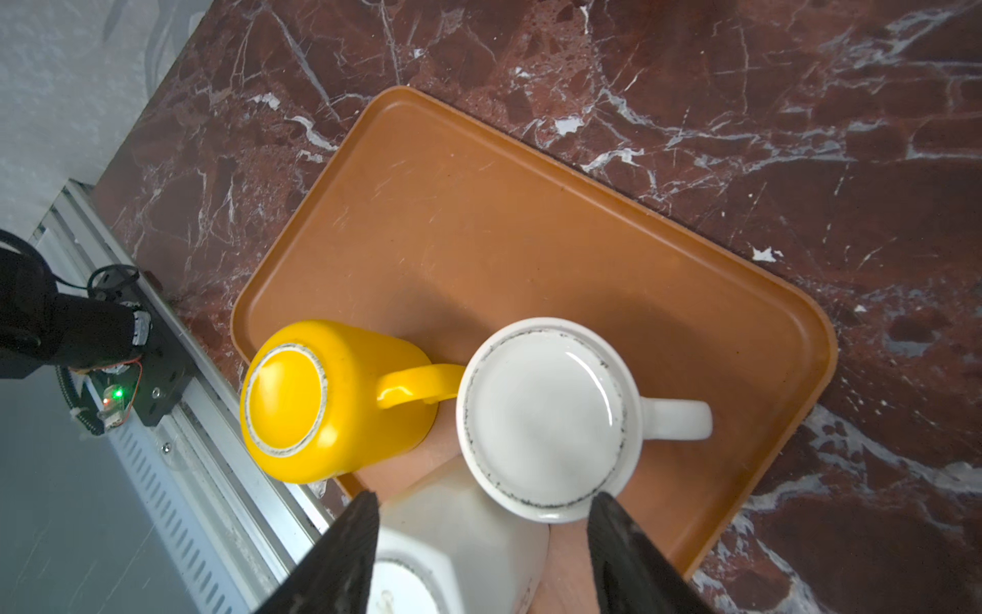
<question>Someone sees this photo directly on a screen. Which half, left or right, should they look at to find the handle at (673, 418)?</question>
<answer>Right.</answer>
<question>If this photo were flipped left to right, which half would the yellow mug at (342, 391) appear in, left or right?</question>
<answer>Right.</answer>
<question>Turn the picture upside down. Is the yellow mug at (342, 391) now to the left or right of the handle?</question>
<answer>Right.</answer>
